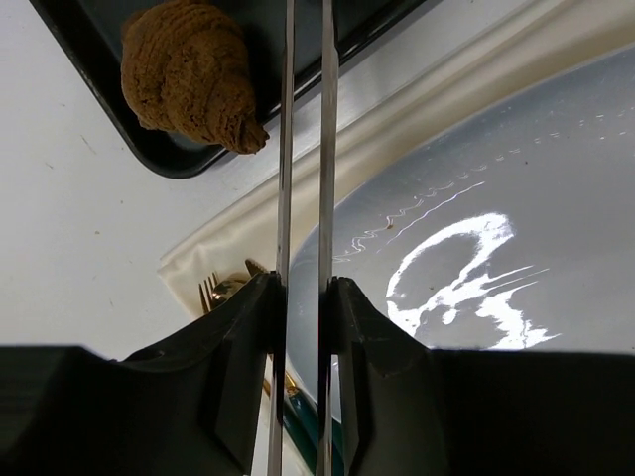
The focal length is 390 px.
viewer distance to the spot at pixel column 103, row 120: 278 mm
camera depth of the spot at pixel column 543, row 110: 179 mm
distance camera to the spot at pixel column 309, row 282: 239 mm
